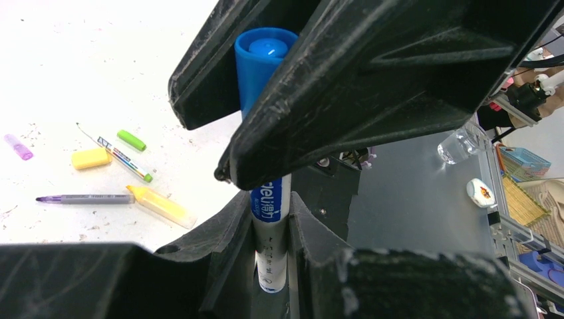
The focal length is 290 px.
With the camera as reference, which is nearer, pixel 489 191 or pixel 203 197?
pixel 203 197

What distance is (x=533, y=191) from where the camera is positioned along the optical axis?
1234 millimetres

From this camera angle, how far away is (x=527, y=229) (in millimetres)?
710

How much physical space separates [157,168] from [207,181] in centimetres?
7.6

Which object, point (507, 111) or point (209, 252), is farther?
point (507, 111)

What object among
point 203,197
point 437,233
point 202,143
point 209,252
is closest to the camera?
point 209,252

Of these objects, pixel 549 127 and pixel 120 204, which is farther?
pixel 549 127

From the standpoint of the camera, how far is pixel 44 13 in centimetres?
47.8

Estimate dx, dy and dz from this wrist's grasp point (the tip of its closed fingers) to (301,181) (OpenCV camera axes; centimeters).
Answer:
(4.3, 1.6, 37.2)

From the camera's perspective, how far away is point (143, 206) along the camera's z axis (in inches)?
15.46

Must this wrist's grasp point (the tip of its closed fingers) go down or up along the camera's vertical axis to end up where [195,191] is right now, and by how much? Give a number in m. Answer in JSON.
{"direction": "down", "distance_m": 0.025}

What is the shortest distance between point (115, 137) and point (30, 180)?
0.113 m

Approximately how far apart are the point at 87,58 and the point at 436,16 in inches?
21.89

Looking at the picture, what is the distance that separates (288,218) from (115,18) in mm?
606

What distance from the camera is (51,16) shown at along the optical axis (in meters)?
0.481

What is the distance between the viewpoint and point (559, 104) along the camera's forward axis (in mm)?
1216

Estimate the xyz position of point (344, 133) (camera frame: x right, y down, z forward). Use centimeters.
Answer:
(1.6, -0.7, 7.2)

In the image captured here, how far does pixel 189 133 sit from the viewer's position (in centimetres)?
47.9

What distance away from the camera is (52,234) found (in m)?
0.335

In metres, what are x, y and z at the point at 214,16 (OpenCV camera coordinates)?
(-0.015, -0.034, 0.066)

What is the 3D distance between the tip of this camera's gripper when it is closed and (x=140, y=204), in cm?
30.8

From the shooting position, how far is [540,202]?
1183mm

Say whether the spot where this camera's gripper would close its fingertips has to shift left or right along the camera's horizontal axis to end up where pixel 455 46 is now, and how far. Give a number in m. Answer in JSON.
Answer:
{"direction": "right", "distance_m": 0.049}

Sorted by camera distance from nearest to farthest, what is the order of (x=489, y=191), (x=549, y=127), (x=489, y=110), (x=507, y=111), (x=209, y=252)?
(x=209, y=252)
(x=489, y=191)
(x=507, y=111)
(x=489, y=110)
(x=549, y=127)

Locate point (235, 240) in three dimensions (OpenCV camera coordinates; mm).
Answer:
(-13, 23, 83)

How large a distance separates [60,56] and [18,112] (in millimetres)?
121

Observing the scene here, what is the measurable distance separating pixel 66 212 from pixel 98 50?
28.8cm
